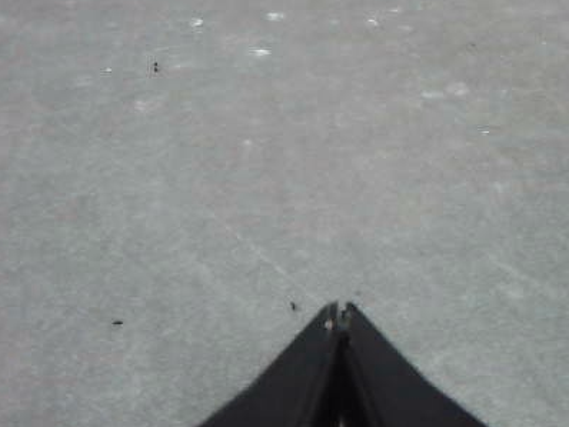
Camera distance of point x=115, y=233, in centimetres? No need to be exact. Close to 32 cm.
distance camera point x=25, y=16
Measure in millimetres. Close to 561 mm.
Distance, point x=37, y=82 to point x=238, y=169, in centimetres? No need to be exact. I get 19 cm.
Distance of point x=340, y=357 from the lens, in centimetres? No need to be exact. Point x=340, y=357 sits about 11 cm away.
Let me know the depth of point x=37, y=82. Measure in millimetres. The camera is 461 mm from point x=37, y=82.
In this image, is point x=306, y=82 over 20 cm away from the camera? Yes
